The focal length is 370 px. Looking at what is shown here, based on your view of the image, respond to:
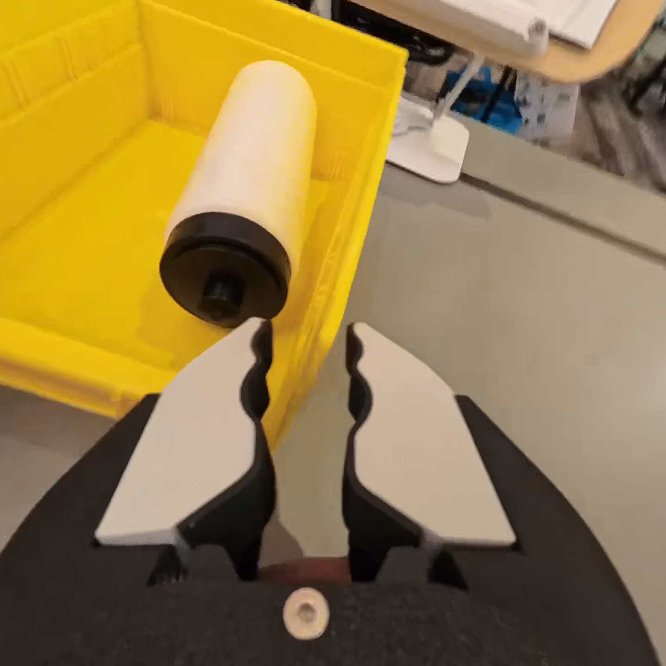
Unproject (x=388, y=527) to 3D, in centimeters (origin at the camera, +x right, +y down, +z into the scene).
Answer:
(1.0, 3.5, 6.6)

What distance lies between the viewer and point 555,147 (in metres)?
2.524

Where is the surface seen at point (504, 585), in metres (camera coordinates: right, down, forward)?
(0.026, 0.038, 0.055)

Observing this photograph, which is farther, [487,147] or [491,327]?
[487,147]

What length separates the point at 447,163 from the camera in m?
0.429

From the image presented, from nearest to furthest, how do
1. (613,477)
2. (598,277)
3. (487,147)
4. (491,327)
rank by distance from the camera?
(613,477), (491,327), (598,277), (487,147)

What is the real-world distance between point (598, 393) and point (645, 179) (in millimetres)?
3060

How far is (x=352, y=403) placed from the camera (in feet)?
0.349

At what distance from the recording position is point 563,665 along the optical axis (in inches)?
1.74

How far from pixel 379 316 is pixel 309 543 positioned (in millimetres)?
154

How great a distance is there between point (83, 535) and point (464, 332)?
0.263 m

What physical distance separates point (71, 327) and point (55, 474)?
0.080 meters

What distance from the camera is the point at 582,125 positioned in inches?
114.38

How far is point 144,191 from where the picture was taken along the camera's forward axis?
0.275m

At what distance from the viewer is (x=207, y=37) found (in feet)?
0.956

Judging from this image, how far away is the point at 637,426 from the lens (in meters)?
0.268

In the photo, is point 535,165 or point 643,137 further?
point 643,137

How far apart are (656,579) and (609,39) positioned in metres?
0.363

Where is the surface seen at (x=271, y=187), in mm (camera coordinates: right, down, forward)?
(-33, -73, 194)

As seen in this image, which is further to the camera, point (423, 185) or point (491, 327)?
point (423, 185)

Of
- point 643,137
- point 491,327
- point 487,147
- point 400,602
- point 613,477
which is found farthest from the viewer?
point 643,137

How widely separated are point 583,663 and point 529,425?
217 millimetres

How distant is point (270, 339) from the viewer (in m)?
0.118
